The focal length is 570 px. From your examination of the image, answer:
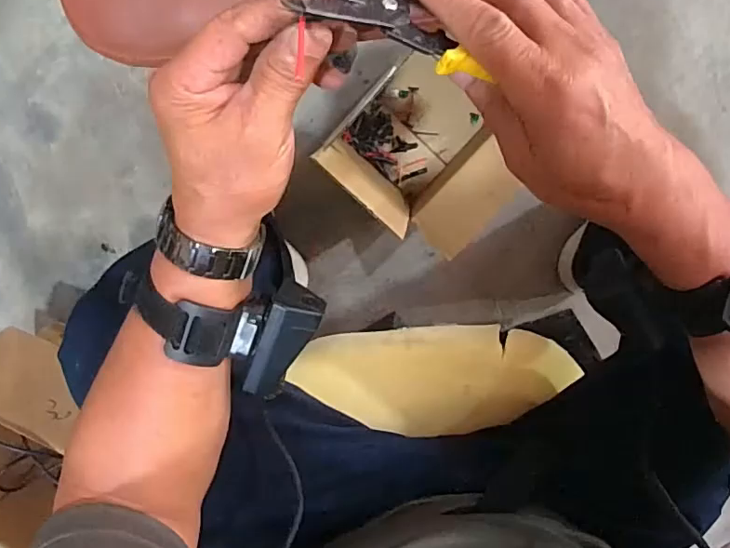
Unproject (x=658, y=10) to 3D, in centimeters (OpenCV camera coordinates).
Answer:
(44.1, -35.7, 68.8)

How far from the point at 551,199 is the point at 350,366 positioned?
374 millimetres

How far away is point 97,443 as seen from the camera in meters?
0.303

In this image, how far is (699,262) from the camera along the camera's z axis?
25.3cm

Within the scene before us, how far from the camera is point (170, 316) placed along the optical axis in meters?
0.293

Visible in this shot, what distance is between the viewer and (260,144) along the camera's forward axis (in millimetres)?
246

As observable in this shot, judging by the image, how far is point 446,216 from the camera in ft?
2.295

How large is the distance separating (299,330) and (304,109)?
516mm

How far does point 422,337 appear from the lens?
61.3 centimetres

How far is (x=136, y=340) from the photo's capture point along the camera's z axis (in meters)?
0.308

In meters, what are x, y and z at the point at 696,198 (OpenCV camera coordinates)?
(0.168, -0.031, 0.252)

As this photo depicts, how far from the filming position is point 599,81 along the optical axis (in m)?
0.225

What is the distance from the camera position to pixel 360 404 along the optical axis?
575 mm

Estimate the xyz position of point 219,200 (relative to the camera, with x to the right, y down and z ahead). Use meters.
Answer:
(-0.069, -0.034, 0.263)
